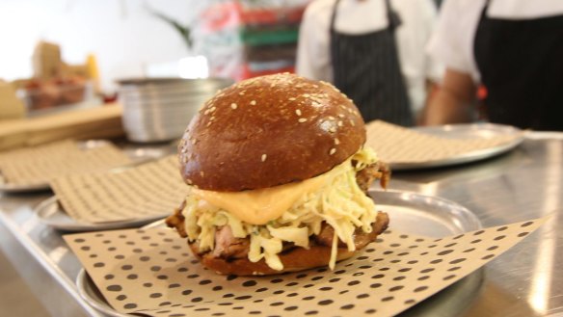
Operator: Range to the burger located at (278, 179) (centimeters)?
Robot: 49.4 centimeters
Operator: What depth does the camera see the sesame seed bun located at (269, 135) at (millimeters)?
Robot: 499 millimeters
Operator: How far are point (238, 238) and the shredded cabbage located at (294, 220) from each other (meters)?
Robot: 0.035 meters
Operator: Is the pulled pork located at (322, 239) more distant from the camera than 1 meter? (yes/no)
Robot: no
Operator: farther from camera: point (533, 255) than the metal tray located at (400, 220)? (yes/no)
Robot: no
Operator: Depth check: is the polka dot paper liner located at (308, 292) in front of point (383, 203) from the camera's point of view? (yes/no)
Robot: yes
